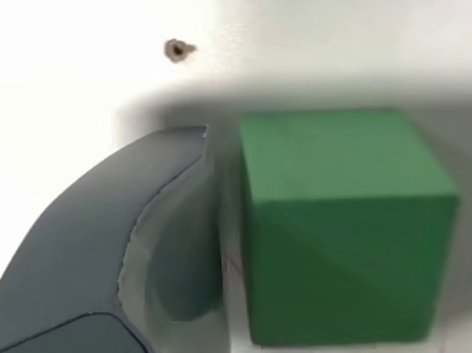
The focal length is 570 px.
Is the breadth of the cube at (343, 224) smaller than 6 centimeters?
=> Yes
